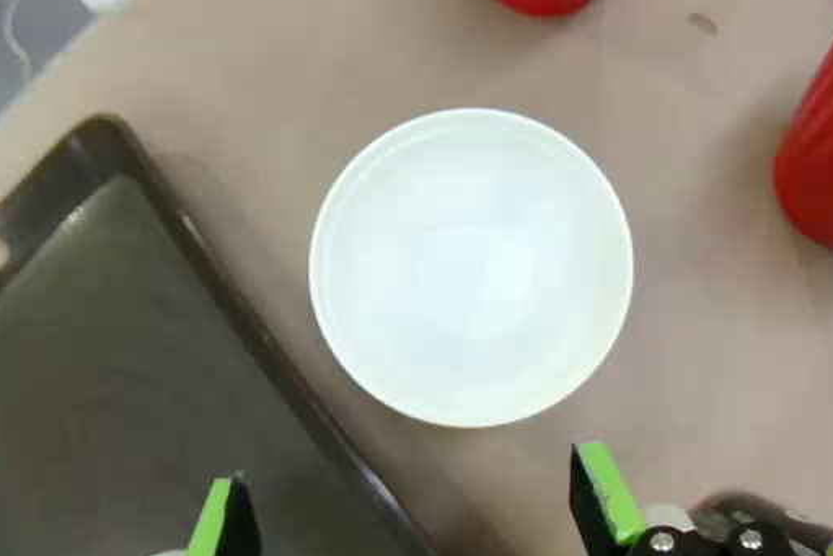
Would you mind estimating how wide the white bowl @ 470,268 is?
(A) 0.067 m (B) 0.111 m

B

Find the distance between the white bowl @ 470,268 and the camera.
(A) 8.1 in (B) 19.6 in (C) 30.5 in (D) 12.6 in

A

